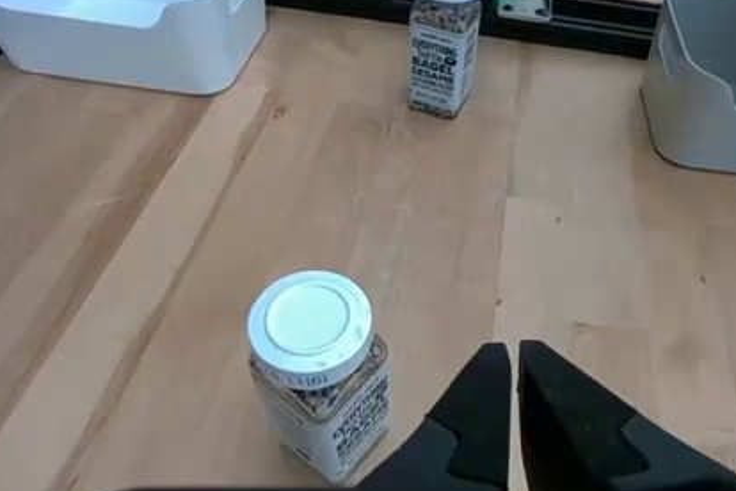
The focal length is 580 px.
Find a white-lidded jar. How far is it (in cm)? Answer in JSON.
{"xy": [320, 372], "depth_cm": 19.7}
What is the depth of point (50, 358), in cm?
30.2
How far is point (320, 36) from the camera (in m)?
0.516
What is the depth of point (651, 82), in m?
0.470
